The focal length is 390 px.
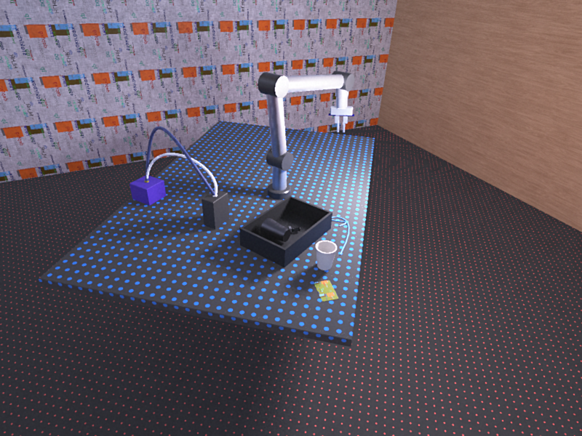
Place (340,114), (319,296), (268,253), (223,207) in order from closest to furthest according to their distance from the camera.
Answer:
(319,296)
(268,253)
(223,207)
(340,114)

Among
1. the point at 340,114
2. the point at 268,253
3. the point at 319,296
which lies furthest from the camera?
the point at 340,114

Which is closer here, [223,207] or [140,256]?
[140,256]

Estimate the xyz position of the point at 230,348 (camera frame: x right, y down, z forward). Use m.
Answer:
(-0.301, 0.647, 1.947)

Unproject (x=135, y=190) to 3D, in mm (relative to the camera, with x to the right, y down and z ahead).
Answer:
(-639, -115, 1616)

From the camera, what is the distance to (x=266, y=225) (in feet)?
4.66

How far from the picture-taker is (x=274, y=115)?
1.49 m

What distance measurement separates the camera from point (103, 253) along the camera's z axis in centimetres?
134.7

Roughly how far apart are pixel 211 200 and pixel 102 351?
3.458 ft

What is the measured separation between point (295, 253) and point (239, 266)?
196 mm

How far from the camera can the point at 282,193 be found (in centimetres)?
168.4

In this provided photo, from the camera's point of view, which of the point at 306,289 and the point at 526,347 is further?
the point at 526,347

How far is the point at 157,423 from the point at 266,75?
145.6cm

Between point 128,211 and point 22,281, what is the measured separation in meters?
1.22

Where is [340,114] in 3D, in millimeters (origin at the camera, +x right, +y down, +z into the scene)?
(239, -504, 1911)

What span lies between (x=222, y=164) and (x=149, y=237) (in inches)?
25.88

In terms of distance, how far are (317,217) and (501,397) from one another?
1201 millimetres

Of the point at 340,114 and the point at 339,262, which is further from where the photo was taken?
the point at 340,114

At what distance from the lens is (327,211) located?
149.0 cm

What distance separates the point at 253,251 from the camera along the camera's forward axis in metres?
1.39

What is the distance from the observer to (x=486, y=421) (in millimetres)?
1681

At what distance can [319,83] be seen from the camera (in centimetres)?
162.7

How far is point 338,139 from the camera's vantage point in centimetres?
232.3
